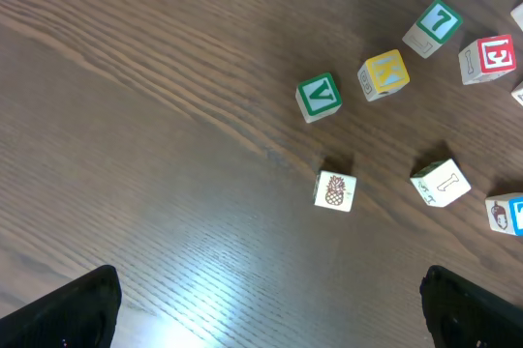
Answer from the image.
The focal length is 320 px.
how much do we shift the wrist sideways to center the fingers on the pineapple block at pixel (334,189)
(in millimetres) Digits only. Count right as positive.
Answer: 56
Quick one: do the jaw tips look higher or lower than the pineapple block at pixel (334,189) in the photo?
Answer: lower
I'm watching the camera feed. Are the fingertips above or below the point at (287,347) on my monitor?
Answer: above
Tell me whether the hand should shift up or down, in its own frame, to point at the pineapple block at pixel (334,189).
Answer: down
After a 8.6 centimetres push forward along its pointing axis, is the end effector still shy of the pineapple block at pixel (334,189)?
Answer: yes
